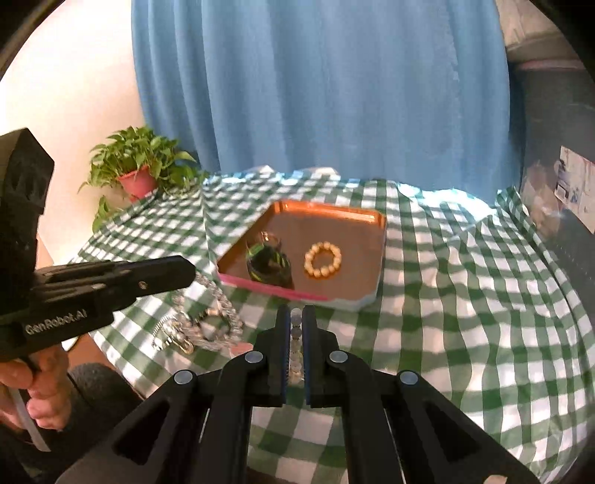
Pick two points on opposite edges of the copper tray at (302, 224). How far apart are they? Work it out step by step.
Real span ≈ 25.9 cm
Edges: (234, 243), (382, 262)
Span in pixels = √((382 − 234)² + (262 − 243)²) = 149 px
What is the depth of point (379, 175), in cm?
54.5
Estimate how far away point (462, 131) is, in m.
0.375
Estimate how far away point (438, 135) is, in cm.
40.5
